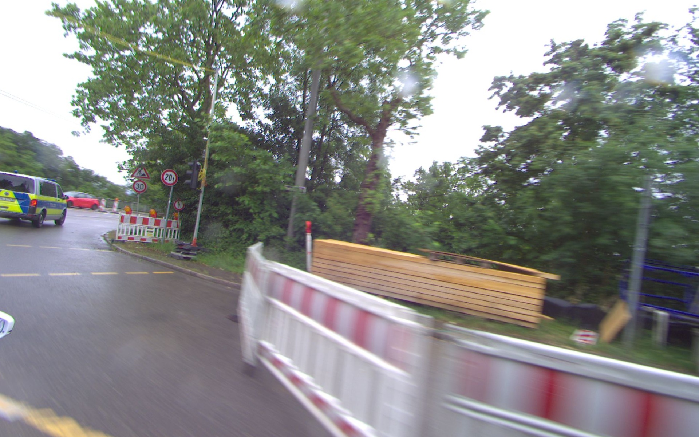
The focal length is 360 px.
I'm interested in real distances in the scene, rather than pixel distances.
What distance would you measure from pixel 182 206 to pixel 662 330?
14.6 m

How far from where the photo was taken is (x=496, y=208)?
12.9 m

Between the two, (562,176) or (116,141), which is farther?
(116,141)

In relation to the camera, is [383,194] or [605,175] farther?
[383,194]

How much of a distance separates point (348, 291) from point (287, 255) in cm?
288

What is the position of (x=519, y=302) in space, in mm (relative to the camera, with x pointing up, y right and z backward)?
(-1404, 3340, -7115)

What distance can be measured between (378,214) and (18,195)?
1353cm

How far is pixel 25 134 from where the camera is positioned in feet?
247

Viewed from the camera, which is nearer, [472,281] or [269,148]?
[472,281]

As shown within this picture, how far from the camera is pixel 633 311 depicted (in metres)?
6.56

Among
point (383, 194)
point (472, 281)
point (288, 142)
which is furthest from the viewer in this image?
point (288, 142)

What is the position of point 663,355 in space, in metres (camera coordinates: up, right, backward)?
(-2.14, 5.47, -6.29)

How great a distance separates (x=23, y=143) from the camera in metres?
72.1

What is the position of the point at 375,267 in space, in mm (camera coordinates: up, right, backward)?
(-855, 560, -8223)

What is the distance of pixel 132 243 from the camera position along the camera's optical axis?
575 inches

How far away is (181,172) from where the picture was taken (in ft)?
41.8

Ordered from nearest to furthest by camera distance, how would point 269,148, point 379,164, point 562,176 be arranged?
point 562,176, point 379,164, point 269,148

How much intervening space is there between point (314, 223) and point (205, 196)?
4705mm

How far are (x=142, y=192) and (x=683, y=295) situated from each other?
19.6m

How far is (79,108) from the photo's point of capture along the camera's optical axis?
13.6 metres

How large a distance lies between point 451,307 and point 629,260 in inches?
147

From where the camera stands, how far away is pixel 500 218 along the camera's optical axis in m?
13.0

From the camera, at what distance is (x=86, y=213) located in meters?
30.5
